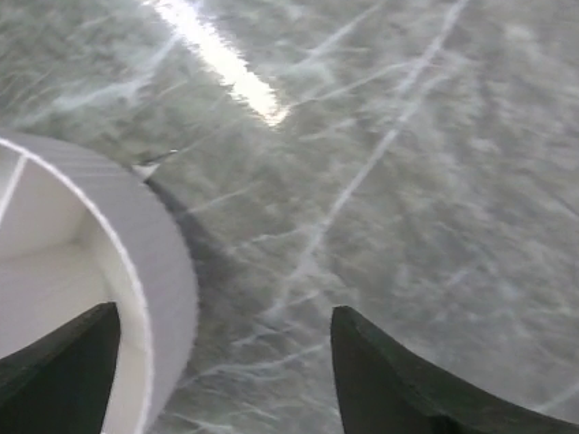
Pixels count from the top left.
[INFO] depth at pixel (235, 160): 25.6 centimeters
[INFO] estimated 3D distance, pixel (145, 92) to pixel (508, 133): 16.7 centimeters
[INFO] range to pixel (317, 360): 26.3 centimeters
